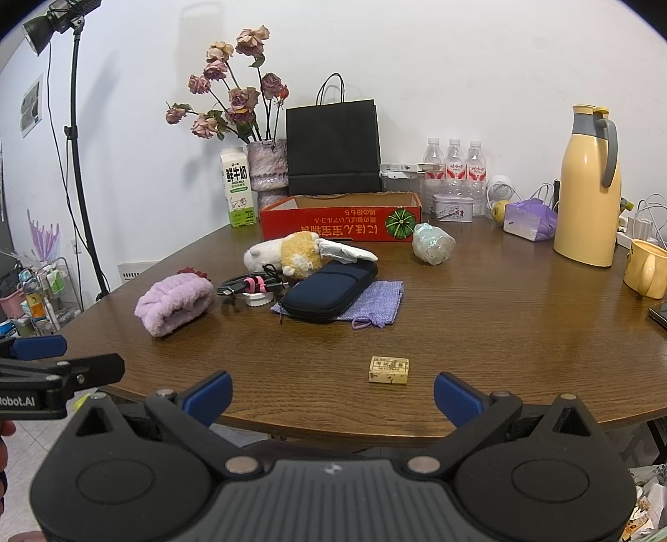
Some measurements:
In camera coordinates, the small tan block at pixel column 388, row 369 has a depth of 9.3 inches.
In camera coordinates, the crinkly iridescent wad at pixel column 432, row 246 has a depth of 17.3 inches.
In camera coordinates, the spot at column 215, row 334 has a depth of 12.7 inches.
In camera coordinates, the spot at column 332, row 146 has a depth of 29.3 inches.
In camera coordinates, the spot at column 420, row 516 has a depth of 1.6 inches.
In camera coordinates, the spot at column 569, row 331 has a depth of 10.7 inches.
